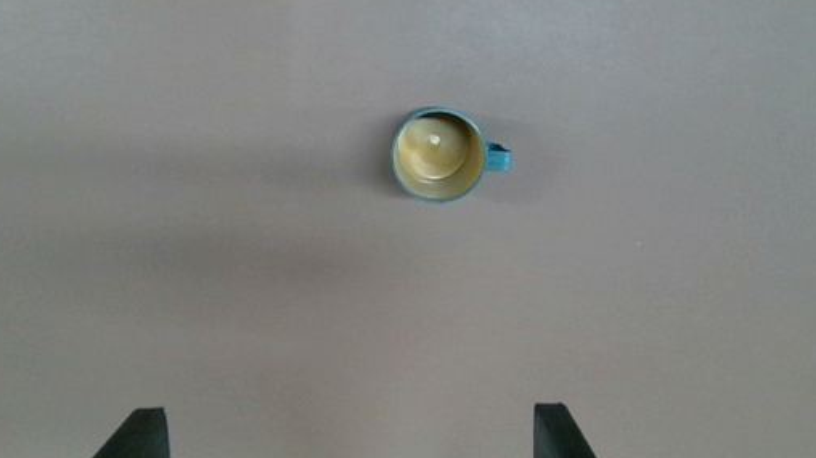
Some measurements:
Calculate the distance from the cup @ (x=444, y=155) to the small handle @ (x=497, y=156).
1: 2.2 cm
2: 5.6 cm
3: 3.5 cm
Answer:
2: 5.6 cm
Would the cup @ (x=444, y=155) make it through a 20 cm-wide passage?
1: No
2: Yes
Answer:
2: Yes
Looking at this photo, what's the depth of the small handle @ (x=497, y=156)?
1: 104.7 cm
2: 35.4 cm
3: 20.6 cm
4: 60.9 cm
Answer:
4: 60.9 cm
Depth estimate for the cup @ (x=444, y=155), please.
1: 95.0 cm
2: 63.3 cm
3: 142.6 cm
4: 214.0 cm
Answer:
2: 63.3 cm
